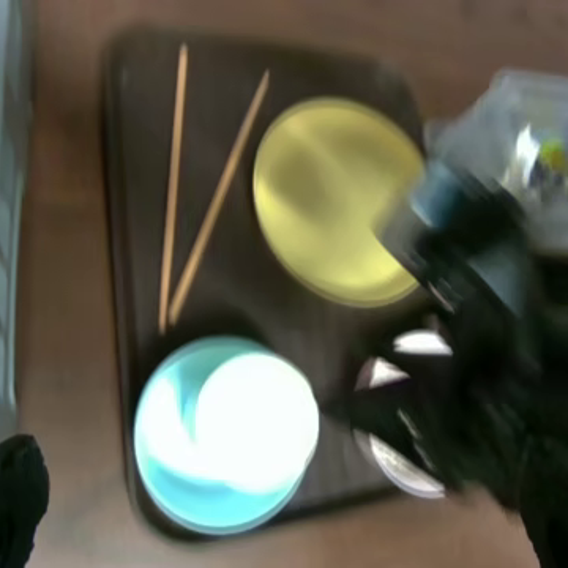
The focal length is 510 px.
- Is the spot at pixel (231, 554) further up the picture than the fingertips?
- No
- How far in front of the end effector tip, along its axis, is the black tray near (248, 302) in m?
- 0.296 m
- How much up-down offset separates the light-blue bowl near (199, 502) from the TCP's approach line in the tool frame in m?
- Down by 0.210 m
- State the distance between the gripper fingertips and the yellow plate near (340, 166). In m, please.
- 0.411 m
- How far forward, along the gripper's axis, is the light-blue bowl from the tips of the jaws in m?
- 0.172 m
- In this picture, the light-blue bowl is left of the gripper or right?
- Left
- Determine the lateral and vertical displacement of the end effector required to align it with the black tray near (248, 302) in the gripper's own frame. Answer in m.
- Left by 0.024 m, down by 0.123 m
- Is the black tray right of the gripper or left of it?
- Left
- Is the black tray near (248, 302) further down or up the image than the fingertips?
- Up
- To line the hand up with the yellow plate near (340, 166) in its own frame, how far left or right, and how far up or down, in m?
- Right by 0.057 m, down by 0.039 m
